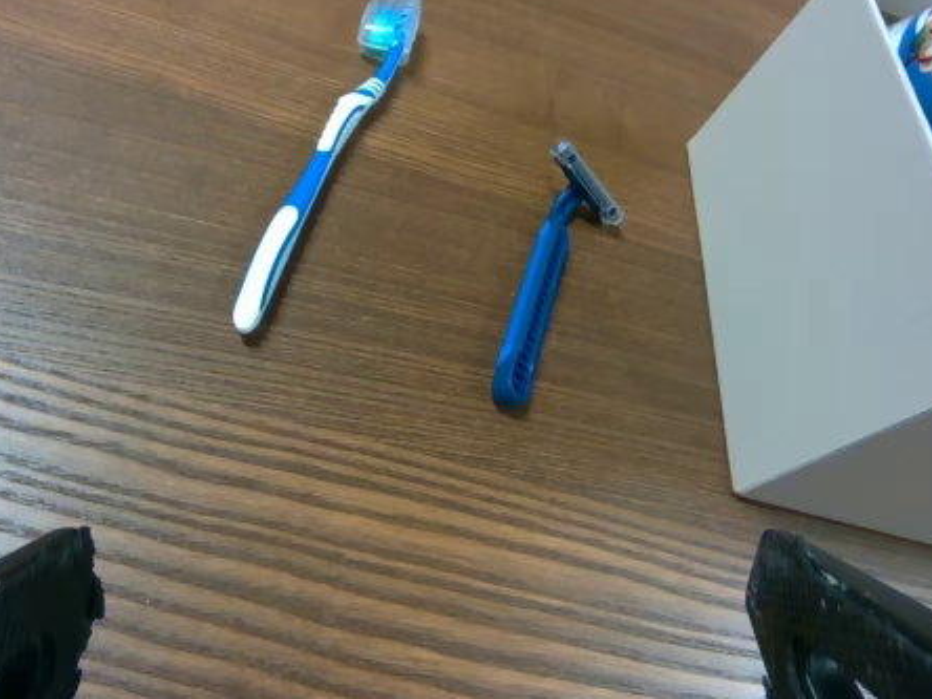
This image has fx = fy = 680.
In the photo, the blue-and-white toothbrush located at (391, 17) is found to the left of the gripper.
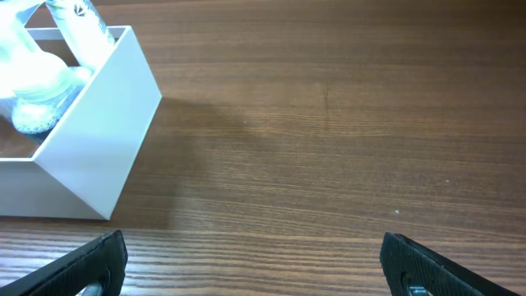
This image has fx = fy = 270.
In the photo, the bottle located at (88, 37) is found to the left of the gripper.
